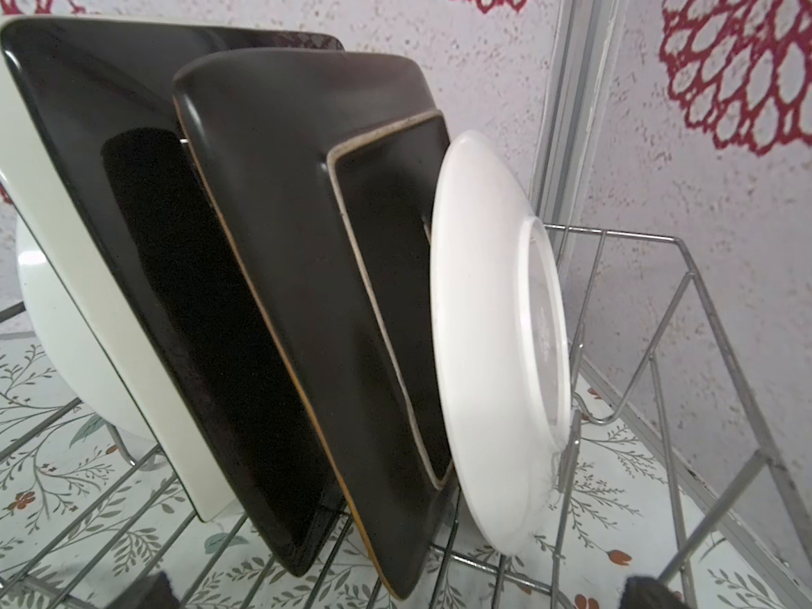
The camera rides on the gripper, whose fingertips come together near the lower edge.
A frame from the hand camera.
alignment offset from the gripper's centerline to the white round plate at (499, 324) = 0.034m right, 0.022m up
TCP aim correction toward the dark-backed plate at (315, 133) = 0.025m left, 0.076m up
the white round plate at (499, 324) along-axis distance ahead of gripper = 0.077m
